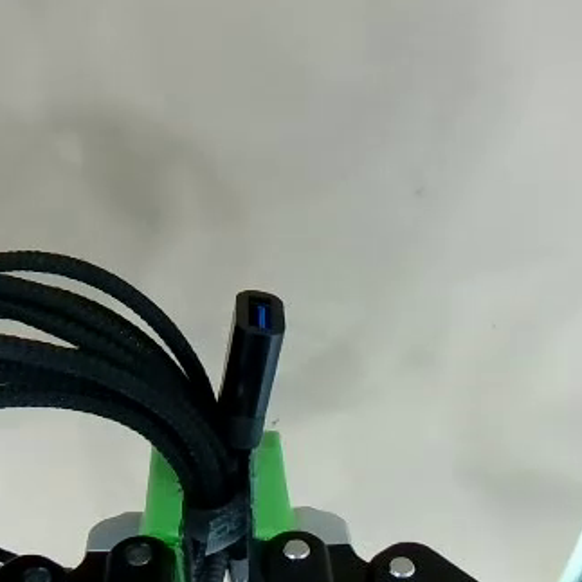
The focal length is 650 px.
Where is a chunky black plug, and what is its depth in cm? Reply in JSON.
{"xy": [253, 350], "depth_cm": 12.5}
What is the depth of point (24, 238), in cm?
21.9
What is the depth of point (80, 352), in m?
0.121
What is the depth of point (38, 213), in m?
0.216
